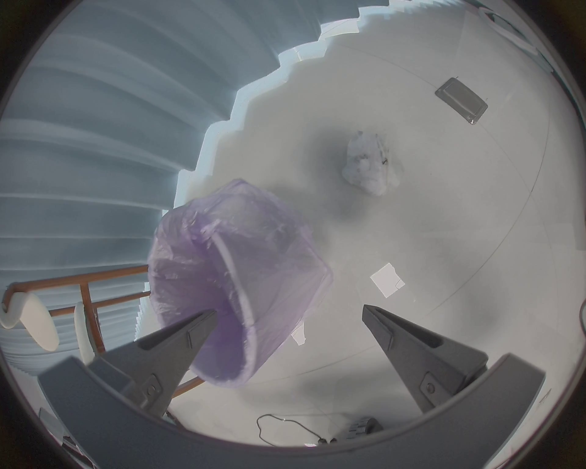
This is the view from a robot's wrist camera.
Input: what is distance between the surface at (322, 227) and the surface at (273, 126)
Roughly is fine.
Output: I'd say 31 cm.
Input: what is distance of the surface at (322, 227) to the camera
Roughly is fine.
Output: Approximately 33 cm.
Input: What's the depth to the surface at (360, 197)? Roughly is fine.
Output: Approximately 30 cm.
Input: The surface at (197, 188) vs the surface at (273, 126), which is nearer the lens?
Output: The surface at (273, 126), by the look of it.
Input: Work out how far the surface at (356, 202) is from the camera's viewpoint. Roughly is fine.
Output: Its depth is about 30 cm.
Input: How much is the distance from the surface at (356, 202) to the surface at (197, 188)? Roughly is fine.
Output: 55 cm
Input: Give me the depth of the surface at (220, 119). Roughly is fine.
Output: It's 42 cm away.
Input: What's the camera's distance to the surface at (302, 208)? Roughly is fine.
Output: The depth is 35 cm.
